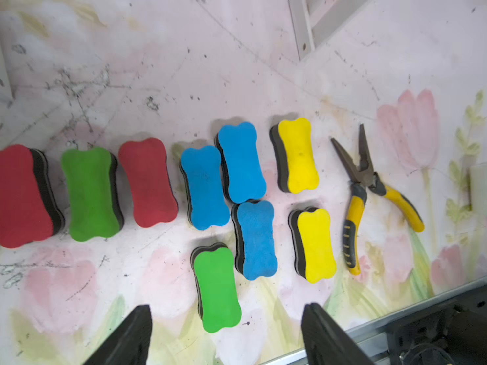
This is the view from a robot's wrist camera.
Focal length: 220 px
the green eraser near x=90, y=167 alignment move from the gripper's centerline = 110 millimetres left; 24 millimetres up
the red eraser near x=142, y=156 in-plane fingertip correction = 72 millimetres left; 27 millimetres up
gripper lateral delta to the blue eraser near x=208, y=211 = 17 millimetres left
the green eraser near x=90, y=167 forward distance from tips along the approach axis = 106 millimetres
